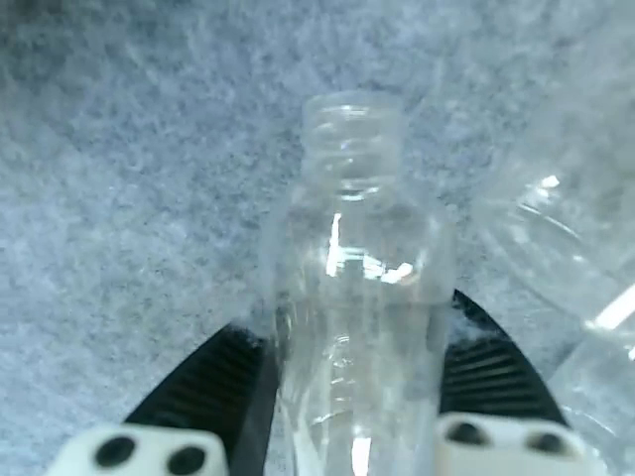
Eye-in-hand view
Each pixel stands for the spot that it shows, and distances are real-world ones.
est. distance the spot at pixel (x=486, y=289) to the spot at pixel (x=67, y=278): 0.120 m
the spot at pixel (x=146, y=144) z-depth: 0.108 m
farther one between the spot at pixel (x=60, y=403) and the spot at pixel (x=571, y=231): the spot at pixel (x=60, y=403)
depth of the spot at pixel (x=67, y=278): 0.134 m
